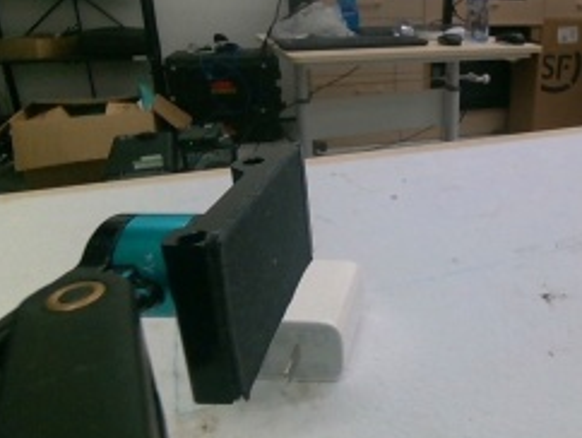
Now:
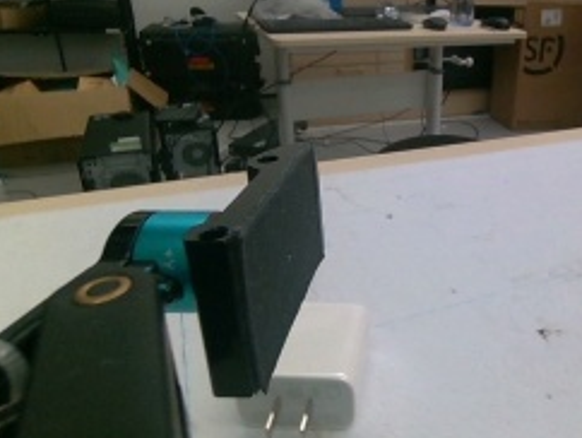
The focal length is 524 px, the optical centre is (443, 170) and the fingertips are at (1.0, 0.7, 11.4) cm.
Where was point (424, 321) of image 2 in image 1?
[423, 286]
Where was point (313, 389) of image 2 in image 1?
[300, 335]
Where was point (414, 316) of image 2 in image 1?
[414, 282]
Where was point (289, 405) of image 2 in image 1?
[275, 353]
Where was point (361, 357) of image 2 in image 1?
[354, 313]
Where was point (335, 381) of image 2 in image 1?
[322, 326]
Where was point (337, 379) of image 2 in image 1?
[325, 323]
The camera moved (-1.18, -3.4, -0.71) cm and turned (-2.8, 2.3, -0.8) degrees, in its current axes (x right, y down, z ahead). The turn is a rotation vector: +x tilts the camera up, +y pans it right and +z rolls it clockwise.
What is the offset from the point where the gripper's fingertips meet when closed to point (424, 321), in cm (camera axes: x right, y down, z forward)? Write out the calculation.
Same point in image 1: (423, 286)
Lens distortion: small
With the camera's turn undone = (423, 286) rotated by (2.8, -2.3, 0.8) degrees = (401, 259)
Shift in y = 259 - 321 = -62 px
Pixels from centre = 259 - 170 = 89 px
Depth = (focal length * move down - pixels from centre * move ahead) / shift = (524 * (-3.4) - 89 * (-0.71)) / (-62) = (-1781.6 - (-63.19)) / (-62) = -1718.41 / (-62) = 27.7 cm
Right of the camera = (x - centre x) * depth / focal length = (424 - 443) * 27.7 / 524 = -1.0 cm
Down from the camera = (y - centre y) * depth / focal length = (321 - 170) * 27.7 / 524 = 8.0 cm
From the fingertips = (right, down, depth) - fingertips = (-1.0, 8.0, 27.7) - (1.0, 0.7, 11.4) = (-2.0, 7.3, 16.3) cm
Between the fingers? no
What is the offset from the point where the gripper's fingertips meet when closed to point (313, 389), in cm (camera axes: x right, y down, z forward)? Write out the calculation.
Same point in image 1: (300, 335)
Lens distortion: small
With the camera's turn undone = (300, 335) rotated by (2.8, -2.3, 0.8) degrees = (277, 307)
Shift in y = 307 - 389 = -82 px
Pixels from centre = 307 - 170 = 137 px
Depth = (focal length * move down - pixels from centre * move ahead) / shift = (524 * (-3.4) - 137 * (-0.71)) / (-82) = (-1781.6 - (-97.27)) / (-82) = -1684.33 / (-82) = 20.5 cm
Right of the camera = (x - centre x) * depth / focal length = (313 - 443) * 20.5 / 524 = -5.1 cm
Down from the camera = (y - centre y) * depth / focal length = (389 - 170) * 20.5 / 524 = 8.6 cm
From the fingertips = (right, down, depth) - fingertips = (-5.1, 8.6, 20.5) - (1.0, 0.7, 11.4) = (-6.1, 7.9, 9.1) cm
Between the fingers? no
